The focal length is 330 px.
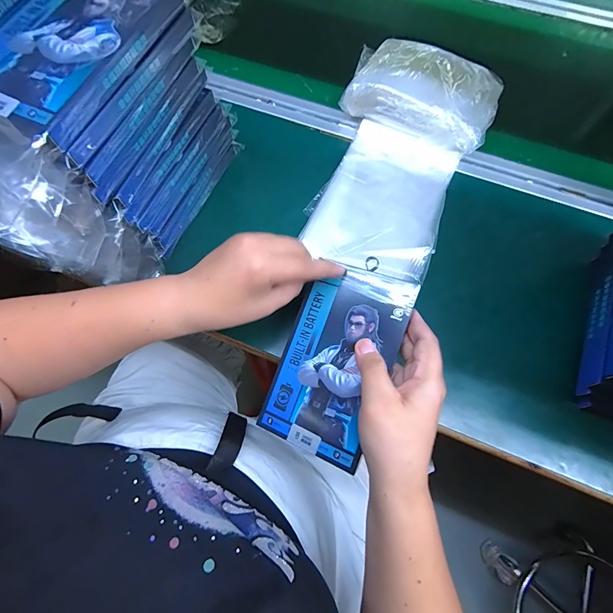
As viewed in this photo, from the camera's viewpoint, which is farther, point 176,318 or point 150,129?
point 150,129

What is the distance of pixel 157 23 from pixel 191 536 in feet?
1.167

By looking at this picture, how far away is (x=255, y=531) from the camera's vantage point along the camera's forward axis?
21.7 cm

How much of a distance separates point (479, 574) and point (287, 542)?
0.969 m

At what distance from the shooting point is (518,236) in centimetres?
37.7

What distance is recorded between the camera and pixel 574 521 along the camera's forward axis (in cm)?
88.1

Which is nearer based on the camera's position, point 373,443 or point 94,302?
point 373,443

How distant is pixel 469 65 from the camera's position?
0.421m

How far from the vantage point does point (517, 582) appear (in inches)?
31.16

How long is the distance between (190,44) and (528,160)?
403mm

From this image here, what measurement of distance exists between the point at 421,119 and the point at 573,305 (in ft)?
0.868

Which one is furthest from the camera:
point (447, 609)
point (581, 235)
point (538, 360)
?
point (581, 235)

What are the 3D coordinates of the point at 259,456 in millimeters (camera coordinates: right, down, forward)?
(-50, 160, 351)

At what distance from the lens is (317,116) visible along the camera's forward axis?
0.449 metres

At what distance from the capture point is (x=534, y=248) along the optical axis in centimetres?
37.2

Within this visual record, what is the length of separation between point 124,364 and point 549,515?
3.744 feet

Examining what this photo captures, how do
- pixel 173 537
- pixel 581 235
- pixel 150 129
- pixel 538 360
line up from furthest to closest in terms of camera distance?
pixel 581 235 > pixel 538 360 > pixel 150 129 > pixel 173 537

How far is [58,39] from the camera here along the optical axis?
0.775 feet

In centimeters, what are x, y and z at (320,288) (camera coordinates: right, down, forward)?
(1.2, -1.6, 30.3)

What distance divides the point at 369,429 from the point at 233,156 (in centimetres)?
35.0

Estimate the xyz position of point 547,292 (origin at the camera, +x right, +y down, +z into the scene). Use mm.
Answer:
(256, -15, 351)

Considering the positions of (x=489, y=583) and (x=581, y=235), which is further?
(x=489, y=583)

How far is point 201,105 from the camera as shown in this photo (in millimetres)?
337
